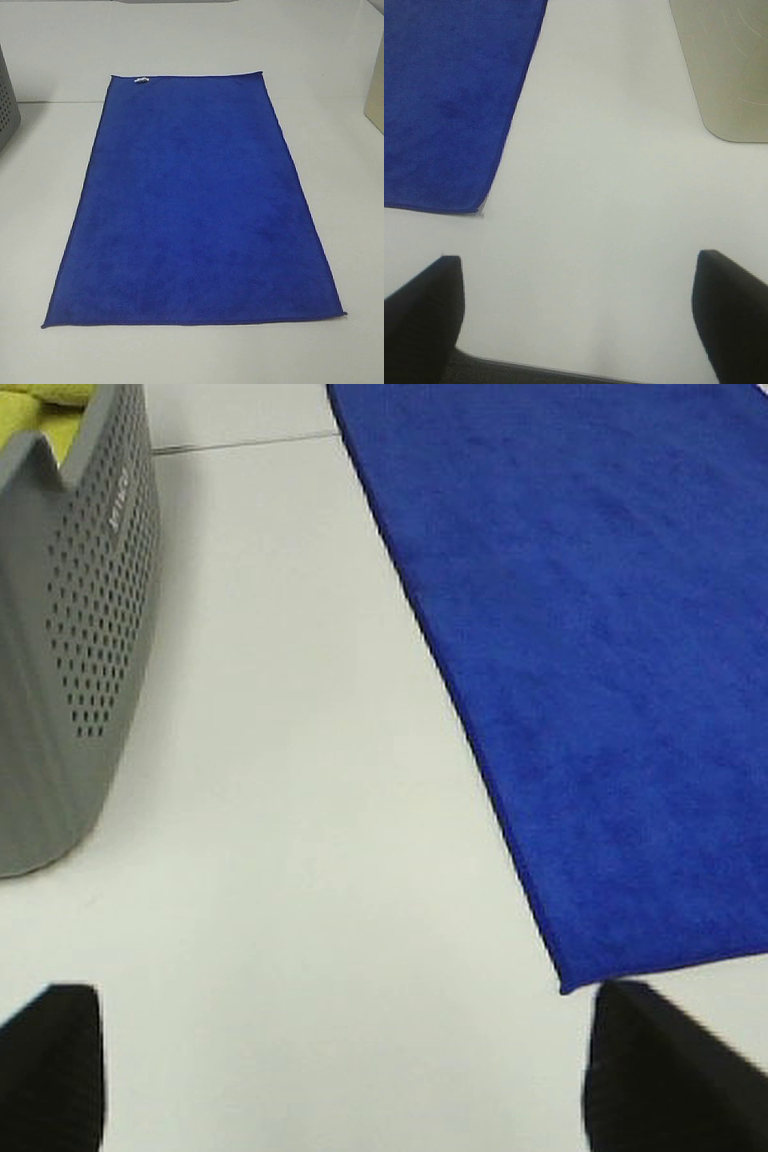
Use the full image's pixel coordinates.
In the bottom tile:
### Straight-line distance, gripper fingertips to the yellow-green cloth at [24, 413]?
~43.5 centimeters

